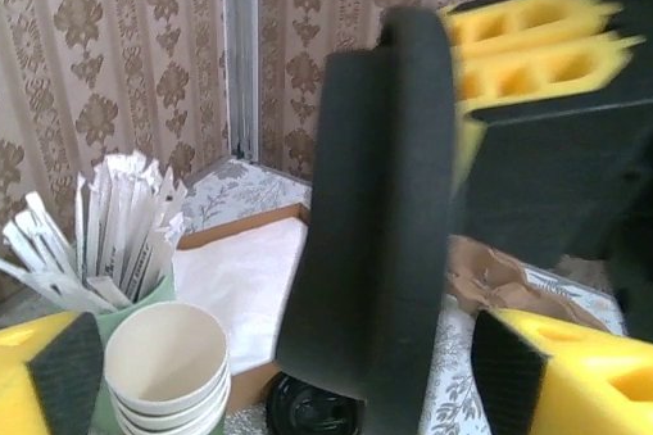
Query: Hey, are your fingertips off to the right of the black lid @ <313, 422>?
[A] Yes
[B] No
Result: [B]
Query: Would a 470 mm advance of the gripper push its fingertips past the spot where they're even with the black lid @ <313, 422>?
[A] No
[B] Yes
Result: [B]
